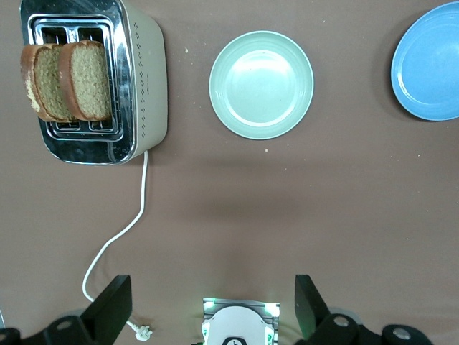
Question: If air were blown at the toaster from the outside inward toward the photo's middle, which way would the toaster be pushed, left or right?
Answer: Right.

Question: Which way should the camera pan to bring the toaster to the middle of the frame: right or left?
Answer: Left.

